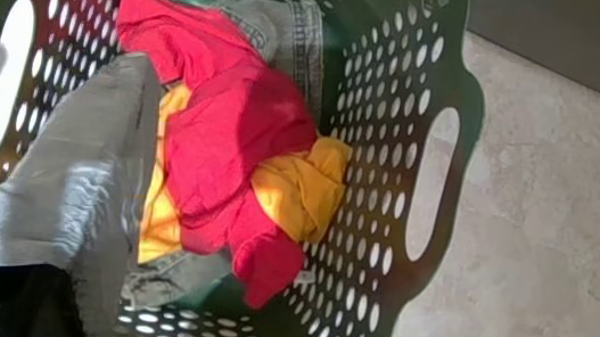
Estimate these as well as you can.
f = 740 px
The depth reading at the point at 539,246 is 83.1 cm.
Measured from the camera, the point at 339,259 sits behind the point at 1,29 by 21.0 cm.
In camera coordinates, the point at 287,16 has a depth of 74.1 cm.
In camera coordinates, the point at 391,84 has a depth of 60.8 cm.
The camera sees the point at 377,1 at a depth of 64.7 cm.
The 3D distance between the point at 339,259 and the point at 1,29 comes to 33.1 cm.
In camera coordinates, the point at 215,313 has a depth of 74.6 cm.
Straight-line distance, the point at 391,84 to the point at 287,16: 18.1 cm.
